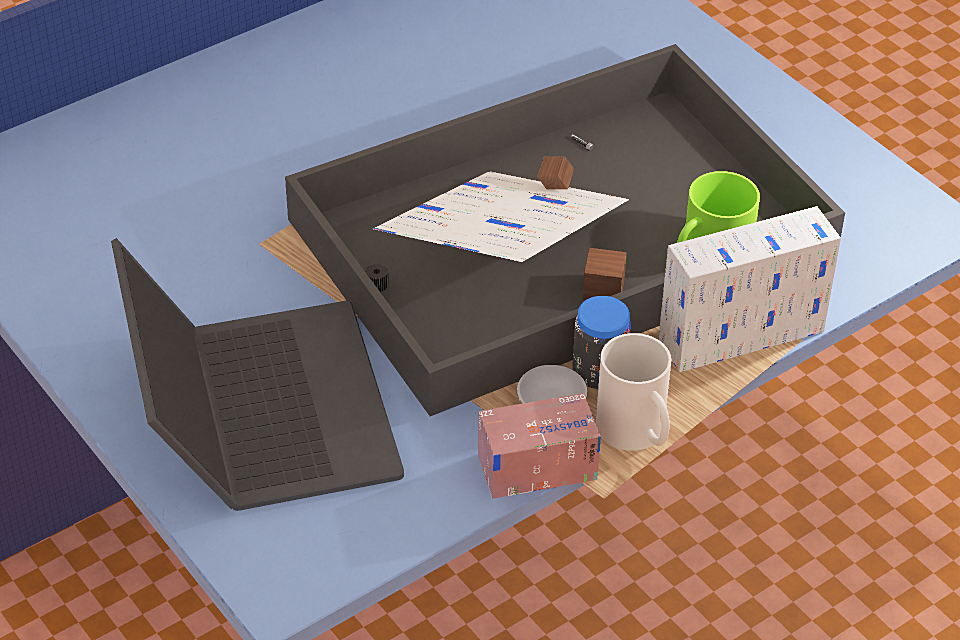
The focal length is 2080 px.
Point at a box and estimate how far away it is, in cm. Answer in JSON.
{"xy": [538, 445], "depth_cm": 235.8}
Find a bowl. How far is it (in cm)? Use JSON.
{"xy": [549, 383], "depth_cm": 252.3}
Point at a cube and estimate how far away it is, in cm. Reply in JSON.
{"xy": [604, 273], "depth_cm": 259.8}
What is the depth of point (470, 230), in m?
2.571
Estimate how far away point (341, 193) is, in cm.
274.0
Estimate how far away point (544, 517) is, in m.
3.467
